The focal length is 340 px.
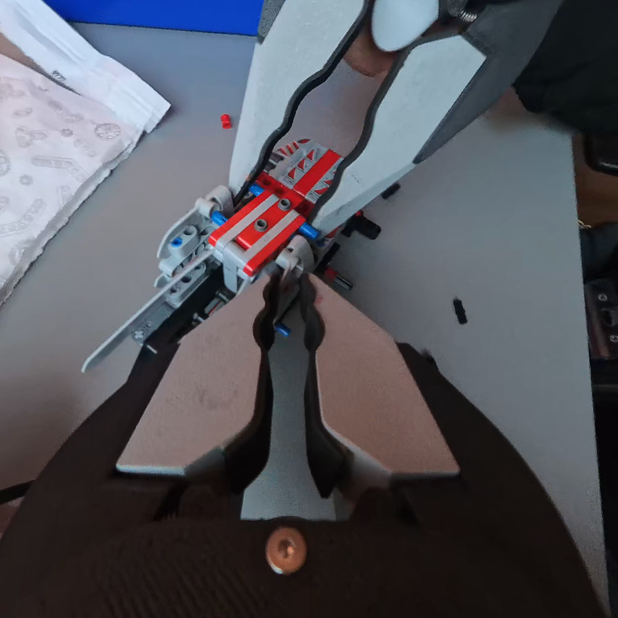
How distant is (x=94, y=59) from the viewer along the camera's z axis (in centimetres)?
26.8

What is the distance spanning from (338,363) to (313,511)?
0.15 m

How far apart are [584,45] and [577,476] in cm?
27.9

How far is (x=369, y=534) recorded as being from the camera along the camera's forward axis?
5.2 cm

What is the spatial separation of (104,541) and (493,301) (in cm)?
26.5

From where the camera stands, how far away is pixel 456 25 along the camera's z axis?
131mm

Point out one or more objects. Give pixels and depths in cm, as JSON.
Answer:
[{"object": "black pin", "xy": [459, 310], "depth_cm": 24.5}, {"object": "red pin", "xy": [225, 120], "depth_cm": 26.7}, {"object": "white bag", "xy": [35, 28], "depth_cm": 25.8}, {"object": "lego model", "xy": [261, 228], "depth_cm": 14.8}, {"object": "grey table", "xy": [479, 255], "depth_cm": 26.7}]

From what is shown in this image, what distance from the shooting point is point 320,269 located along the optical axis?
0.23 meters

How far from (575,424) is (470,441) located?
8.68 inches

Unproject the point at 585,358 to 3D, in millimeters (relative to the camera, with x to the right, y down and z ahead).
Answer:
(191, 34, 251)

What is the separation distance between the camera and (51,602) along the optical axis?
43 millimetres

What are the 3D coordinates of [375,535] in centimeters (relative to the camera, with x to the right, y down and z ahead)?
(1.0, 3.4, 5.2)

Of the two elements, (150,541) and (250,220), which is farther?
(250,220)

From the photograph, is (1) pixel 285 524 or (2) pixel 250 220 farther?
(2) pixel 250 220

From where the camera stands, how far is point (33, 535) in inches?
2.06

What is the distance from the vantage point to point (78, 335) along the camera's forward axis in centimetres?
20.8

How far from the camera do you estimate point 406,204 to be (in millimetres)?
273
